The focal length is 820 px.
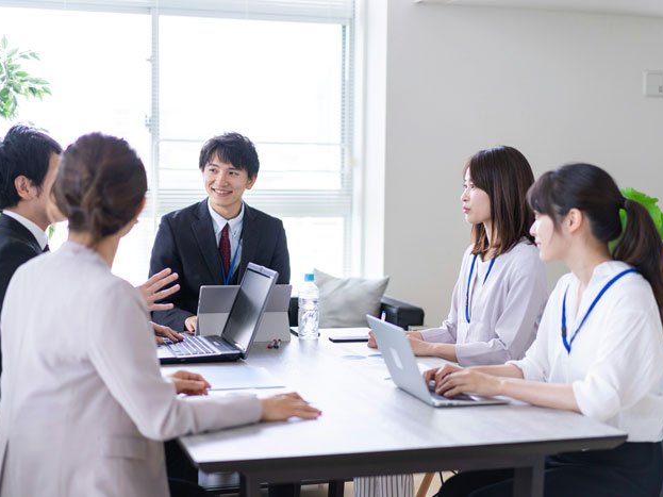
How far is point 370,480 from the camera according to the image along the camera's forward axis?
3.00m

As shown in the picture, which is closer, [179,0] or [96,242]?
[96,242]

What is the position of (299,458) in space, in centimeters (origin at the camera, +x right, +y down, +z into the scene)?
(-6, 39, 153)

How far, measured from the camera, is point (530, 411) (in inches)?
74.7

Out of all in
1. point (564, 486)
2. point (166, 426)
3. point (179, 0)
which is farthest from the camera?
point (179, 0)

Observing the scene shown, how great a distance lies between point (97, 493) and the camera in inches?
61.5

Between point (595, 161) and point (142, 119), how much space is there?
2938 millimetres

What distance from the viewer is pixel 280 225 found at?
340cm

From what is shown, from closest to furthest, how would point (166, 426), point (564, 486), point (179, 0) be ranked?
point (166, 426)
point (564, 486)
point (179, 0)

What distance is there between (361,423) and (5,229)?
3.95 feet

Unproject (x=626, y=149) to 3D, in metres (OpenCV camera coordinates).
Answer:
(1.97, -0.66, 5.46)

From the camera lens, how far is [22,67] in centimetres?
467

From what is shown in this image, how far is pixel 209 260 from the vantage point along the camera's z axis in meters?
3.21

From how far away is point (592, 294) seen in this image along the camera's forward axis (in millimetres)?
2050

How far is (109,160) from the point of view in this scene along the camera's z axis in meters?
1.63

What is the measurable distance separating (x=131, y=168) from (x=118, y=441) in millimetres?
544

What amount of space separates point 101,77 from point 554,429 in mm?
3890

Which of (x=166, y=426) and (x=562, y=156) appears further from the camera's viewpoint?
(x=562, y=156)

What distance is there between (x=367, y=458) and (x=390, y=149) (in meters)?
3.57

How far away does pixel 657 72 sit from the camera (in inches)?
216

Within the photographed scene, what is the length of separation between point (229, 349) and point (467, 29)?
3.27m

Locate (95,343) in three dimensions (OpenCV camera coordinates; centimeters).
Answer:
(-44, 18, 153)

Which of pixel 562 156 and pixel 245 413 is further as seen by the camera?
pixel 562 156
